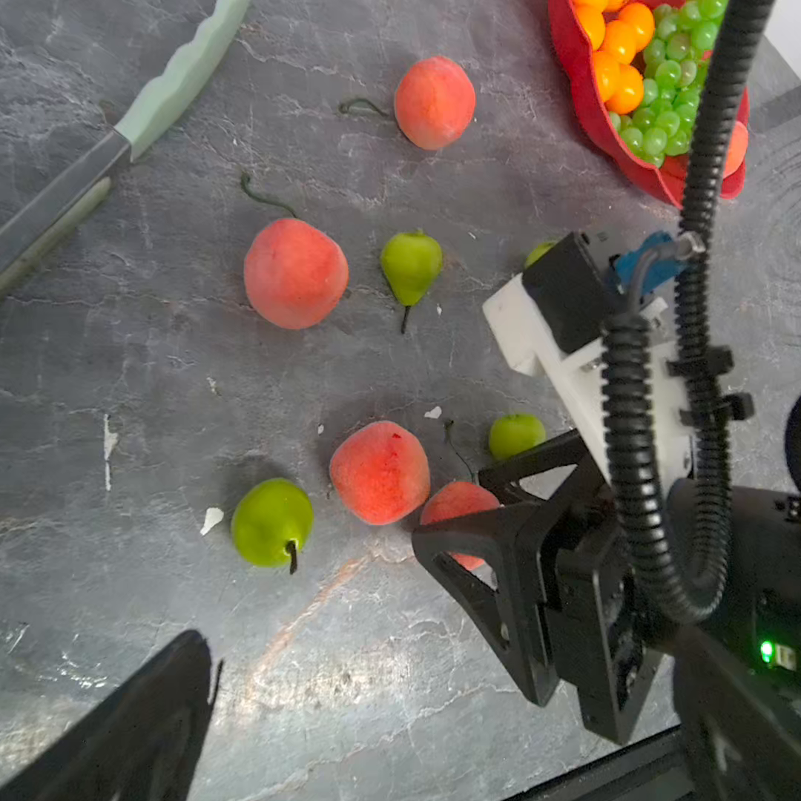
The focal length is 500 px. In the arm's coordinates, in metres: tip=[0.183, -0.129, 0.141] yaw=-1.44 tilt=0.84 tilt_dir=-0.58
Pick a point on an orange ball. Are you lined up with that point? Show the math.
Orange ball: at (624, 102)
Spot straight below the gripper: (254, 550)
Offset right in the image ≈ 0.259 m
Offset up in the image ≈ 0.273 m
Image right, in the arm's axes = (cos(yaw), sin(yaw)) = (cos(-1.44), sin(-1.44)) = (0.130, -0.991)
Image up, in the arm's axes = (-sin(yaw), cos(yaw)) = (0.991, 0.130)
Move = offset right × image right + offset up × image up = 0.259 × (0.130, -0.991) + 0.273 × (0.991, 0.130) = (0.304, -0.221) m
Target = tip + move = (0.183, -0.129) + (0.304, -0.221) = (0.487, -0.350) m
Distance to move = √(0.304² + (-0.221)²) = 0.376 m
Lined up (within 0.02 m)? 0.376 ≥ 0.02, so no
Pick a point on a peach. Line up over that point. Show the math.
Peach: at (297, 269)
Spot straight below the gripper: (254, 550)
Offset right in the image ≈ 0.008 m
Offset up in the image ≈ 0.099 m
Image right, in the arm's axes = (cos(yaw), sin(yaw)) = (cos(-1.44), sin(-1.44)) = (0.130, -0.991)
Image up, in the arm's axes = (-sin(yaw), cos(yaw)) = (0.991, 0.130)
Move = offset right × image right + offset up × image up = 0.008 × (0.130, -0.991) + 0.099 × (0.991, 0.130) = (0.099, 0.005) m
Target = tip + move = (0.183, -0.129) + (0.099, 0.005) = (0.282, -0.124) m
Distance to move = √(0.099² + 0.005²) = 0.099 m
Lined up before moving (within 0.02 m)? 0.099 ≥ 0.02, so no
